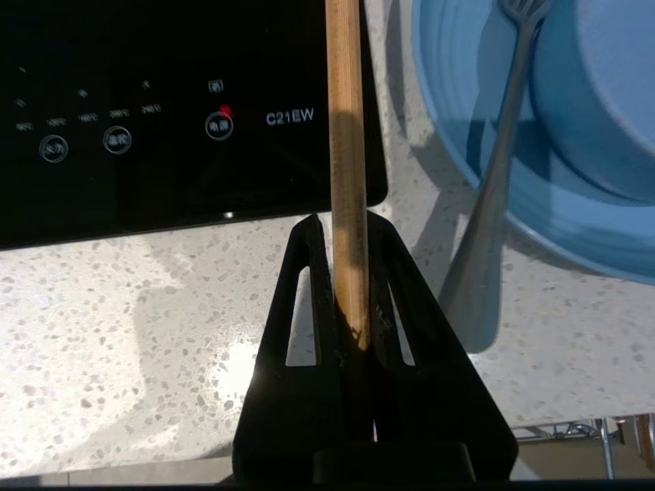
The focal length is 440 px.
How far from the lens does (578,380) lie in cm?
18.6

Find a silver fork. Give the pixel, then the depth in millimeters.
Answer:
[494, 204], 177 millimeters

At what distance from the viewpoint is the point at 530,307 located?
19.0 cm

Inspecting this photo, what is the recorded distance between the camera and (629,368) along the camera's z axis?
0.186 meters

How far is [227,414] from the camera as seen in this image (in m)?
0.189

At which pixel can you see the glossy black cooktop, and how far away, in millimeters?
(74, 102), 202 millimeters

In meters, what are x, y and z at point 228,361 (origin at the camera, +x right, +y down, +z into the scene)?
(-0.044, 0.051, 0.193)

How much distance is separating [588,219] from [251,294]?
14.5 cm

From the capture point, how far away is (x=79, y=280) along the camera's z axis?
0.200 meters

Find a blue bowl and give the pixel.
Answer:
(640, 89)

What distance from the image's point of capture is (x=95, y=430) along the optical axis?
0.191 m

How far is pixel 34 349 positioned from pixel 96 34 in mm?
152

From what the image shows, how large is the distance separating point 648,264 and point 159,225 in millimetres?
200

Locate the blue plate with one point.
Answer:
[449,102]

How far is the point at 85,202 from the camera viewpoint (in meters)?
0.198

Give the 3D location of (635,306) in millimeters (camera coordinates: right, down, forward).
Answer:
(128, 26, 188)

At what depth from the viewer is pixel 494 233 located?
0.182 m

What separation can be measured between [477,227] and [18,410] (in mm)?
219

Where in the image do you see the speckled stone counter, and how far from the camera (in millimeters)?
(39,354), 196 millimeters
